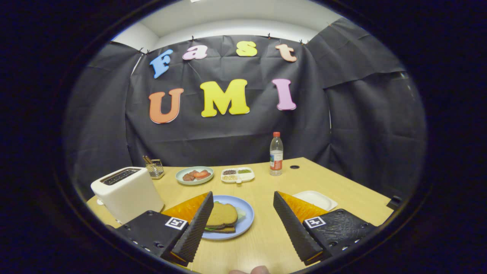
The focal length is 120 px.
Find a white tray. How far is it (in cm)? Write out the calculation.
Pixel: (244, 177)
Endpoints: (220, 177), (254, 173)
Span in pixels = √((254 - 220)² + (177 - 173)²) = 34 px
Physical span ≈ 16.3 cm
Depth = focal length × physical span / span in pixels = 120 × 16.3 / 34 = 57.5 cm
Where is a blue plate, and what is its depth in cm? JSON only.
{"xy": [225, 199], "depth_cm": 34.5}
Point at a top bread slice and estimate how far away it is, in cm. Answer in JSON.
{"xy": [223, 216], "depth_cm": 23.6}
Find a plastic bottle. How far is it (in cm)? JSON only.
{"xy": [276, 149], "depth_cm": 54.0}
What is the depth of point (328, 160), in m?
0.94
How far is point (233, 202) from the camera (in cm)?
32.9
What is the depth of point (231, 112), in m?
0.87
